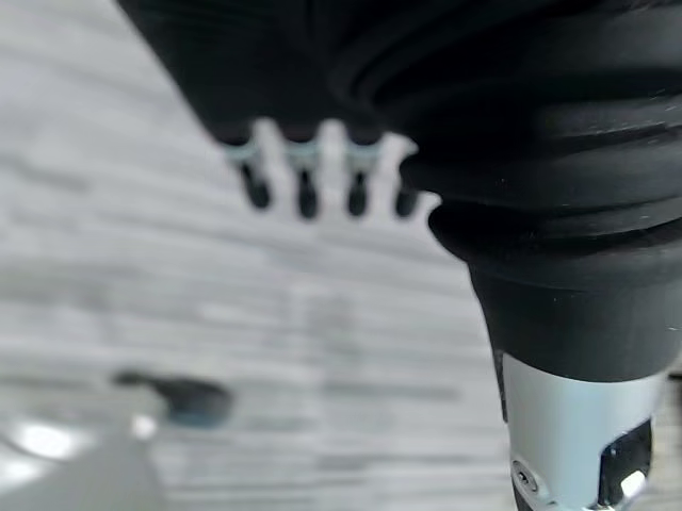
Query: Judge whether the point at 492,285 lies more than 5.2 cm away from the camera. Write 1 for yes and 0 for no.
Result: 1
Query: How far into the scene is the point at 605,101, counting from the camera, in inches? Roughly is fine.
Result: Looks like 3 in.
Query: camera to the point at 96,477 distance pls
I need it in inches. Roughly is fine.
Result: That's 12 in.
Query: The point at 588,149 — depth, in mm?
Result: I'd estimate 65 mm.
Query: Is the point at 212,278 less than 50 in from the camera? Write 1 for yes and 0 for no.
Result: 1
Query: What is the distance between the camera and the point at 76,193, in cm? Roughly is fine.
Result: The camera is 56 cm from the point at 76,193.
